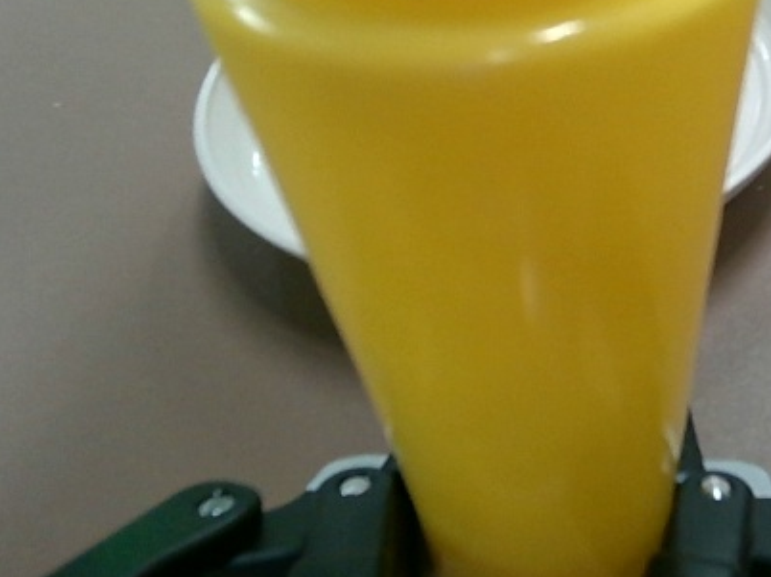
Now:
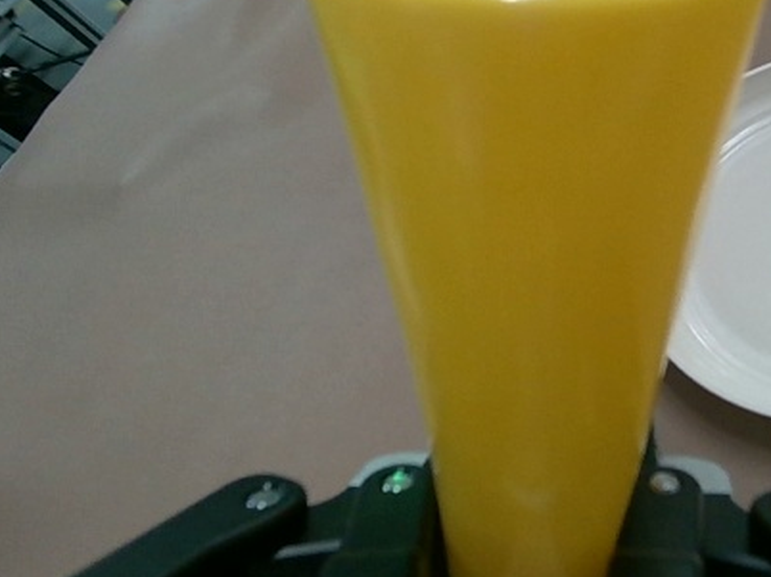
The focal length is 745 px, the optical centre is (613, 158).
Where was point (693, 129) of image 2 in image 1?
moved
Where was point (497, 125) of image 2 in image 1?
moved
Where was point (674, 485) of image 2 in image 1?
on the gripper
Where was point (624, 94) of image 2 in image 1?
moved
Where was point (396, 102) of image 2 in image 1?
moved
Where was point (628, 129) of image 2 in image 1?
moved
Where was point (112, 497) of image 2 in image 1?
out of view
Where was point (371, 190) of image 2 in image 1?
moved
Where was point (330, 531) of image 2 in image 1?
on the gripper
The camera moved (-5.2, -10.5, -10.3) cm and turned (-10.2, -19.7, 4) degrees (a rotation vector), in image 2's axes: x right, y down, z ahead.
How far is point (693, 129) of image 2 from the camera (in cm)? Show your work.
Match in image 1: it moved, so can't triangulate
Depth by eye ≈ 6.8 cm
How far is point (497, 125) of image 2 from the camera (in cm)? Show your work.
Match in image 1: it moved, so can't triangulate
Depth by eye ≈ 5.9 cm
